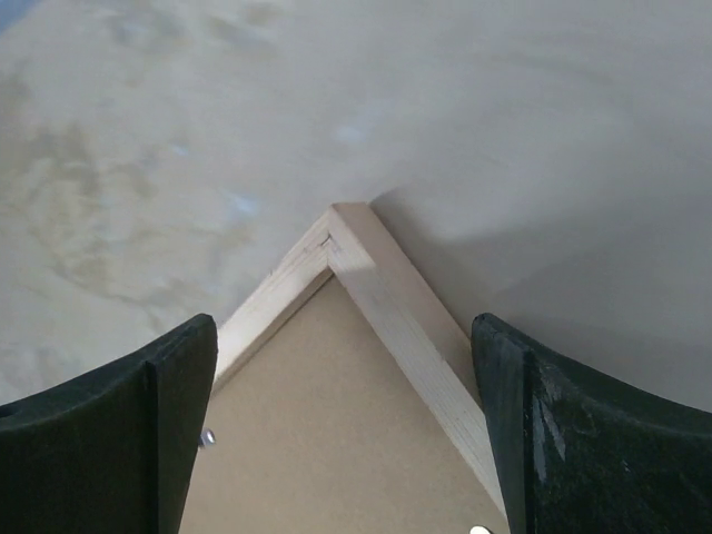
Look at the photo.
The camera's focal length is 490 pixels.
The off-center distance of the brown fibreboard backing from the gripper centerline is 4 millimeters to the left.
